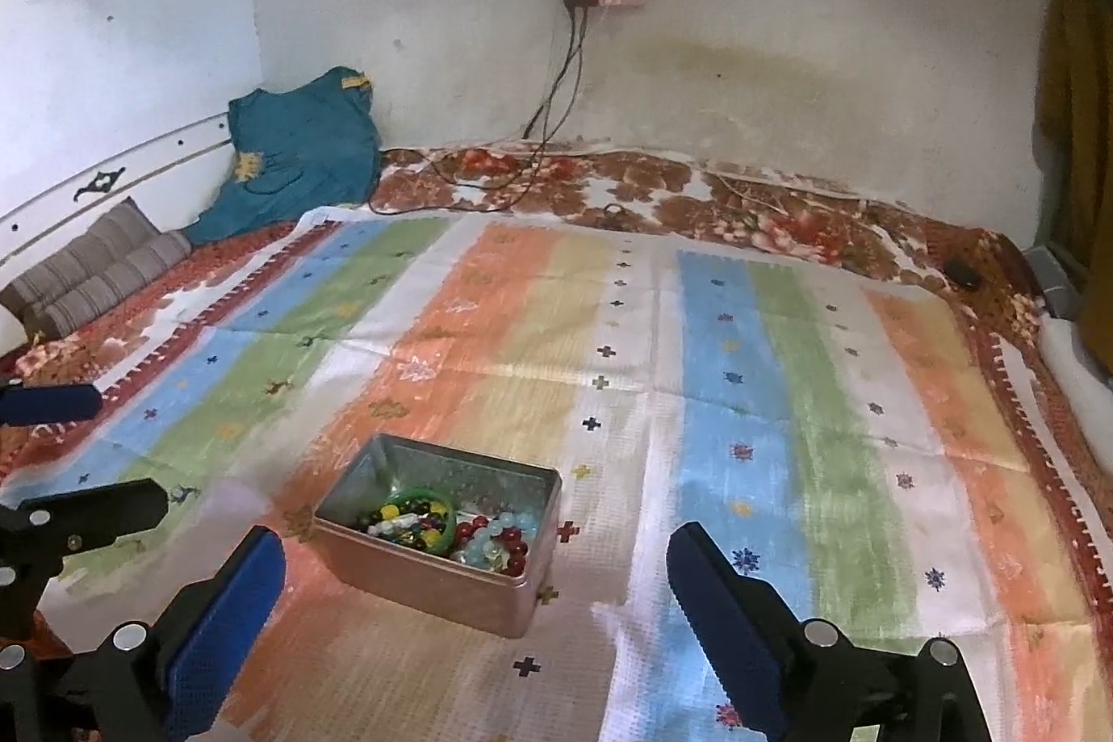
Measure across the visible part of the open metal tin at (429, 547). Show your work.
Actual size ≈ 11.3 cm
Edge pixels: (411, 607), (459, 449)
Apparent size = √((459 − 411)² + (607 − 449)²) = 165 px
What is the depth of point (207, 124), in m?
1.01
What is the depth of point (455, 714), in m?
0.24
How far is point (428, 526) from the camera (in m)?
0.35
